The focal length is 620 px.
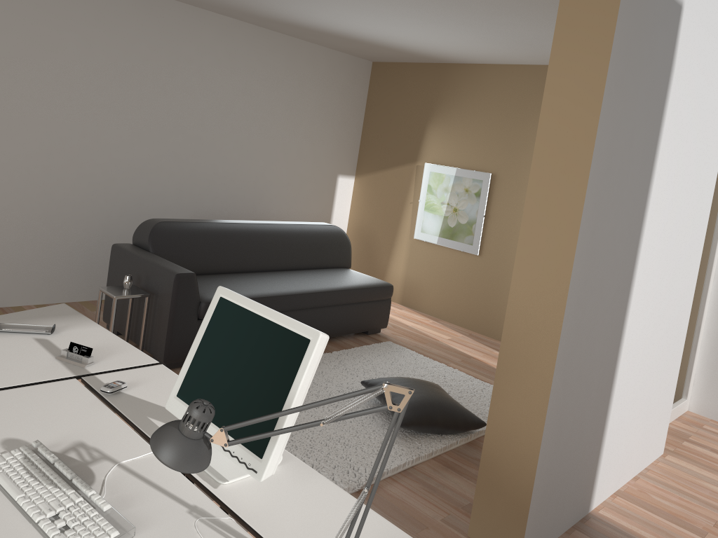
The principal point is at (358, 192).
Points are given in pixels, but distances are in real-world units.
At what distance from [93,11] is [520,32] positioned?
3294 mm

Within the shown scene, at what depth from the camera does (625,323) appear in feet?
9.81

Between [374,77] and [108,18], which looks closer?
[108,18]

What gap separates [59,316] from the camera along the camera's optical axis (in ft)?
8.70

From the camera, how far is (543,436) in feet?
8.20

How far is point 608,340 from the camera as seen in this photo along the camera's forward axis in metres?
2.86

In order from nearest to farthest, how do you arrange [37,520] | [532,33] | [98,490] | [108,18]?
1. [37,520]
2. [98,490]
3. [532,33]
4. [108,18]

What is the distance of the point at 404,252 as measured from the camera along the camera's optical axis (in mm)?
6700

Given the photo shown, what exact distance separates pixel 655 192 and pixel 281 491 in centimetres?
230

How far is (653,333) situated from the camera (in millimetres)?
3339

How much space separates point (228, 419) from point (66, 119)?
3.91 m

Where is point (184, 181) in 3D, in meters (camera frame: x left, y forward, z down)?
(1.60, 5.65, -0.10)

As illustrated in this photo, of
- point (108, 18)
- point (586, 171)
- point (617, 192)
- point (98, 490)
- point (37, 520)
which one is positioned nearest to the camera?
point (37, 520)

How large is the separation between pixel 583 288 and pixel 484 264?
3.49 metres

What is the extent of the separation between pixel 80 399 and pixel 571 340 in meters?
1.85

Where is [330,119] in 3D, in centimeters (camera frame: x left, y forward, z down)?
(31, 684, -81)

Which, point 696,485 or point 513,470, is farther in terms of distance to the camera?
point 696,485

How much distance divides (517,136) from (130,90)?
3.49 metres

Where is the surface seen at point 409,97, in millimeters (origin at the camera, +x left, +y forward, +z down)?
(-550, 6772, -1052)

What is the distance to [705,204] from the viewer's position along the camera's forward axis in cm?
367

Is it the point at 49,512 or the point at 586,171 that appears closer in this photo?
the point at 49,512

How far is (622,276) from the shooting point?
9.36 ft

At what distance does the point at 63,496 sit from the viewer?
140cm
